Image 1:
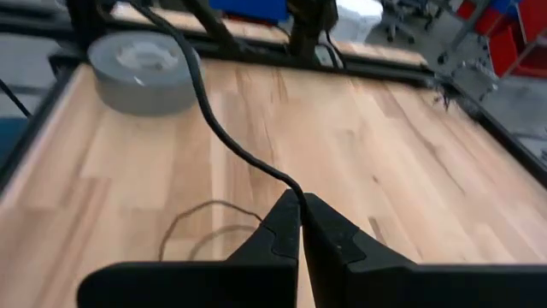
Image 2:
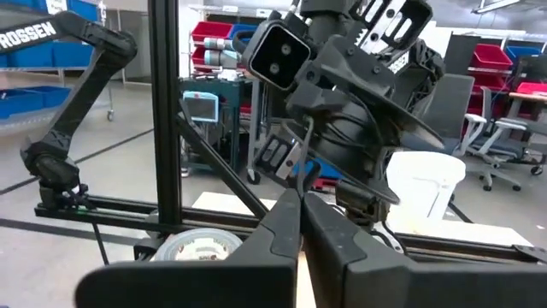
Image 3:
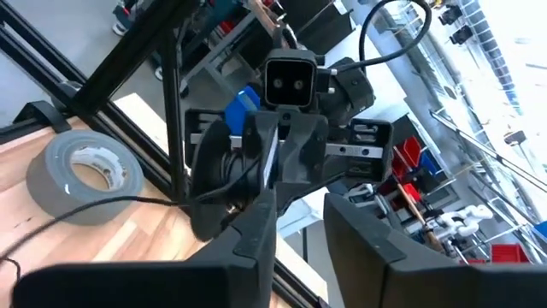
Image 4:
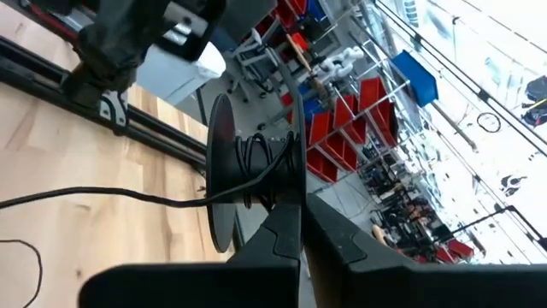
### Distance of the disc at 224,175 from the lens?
12.0 cm

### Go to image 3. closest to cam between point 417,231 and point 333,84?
Point 333,84

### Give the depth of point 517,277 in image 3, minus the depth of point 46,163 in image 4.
-34.8 cm

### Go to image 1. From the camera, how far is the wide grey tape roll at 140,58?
39.0 cm

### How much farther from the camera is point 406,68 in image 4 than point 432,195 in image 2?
139.1 cm

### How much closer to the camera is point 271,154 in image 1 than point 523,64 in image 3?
298.2 cm

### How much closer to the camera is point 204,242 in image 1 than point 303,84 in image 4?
347.1 cm

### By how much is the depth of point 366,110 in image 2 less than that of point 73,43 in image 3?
149.1 cm

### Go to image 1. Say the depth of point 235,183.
31.5 cm

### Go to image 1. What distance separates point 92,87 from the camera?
36.8 cm

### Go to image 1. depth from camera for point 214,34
46.0 cm

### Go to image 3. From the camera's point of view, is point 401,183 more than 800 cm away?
No

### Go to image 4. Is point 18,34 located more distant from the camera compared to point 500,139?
No

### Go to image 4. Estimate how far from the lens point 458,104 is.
385.4 cm

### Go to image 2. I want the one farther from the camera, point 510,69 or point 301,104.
Point 510,69

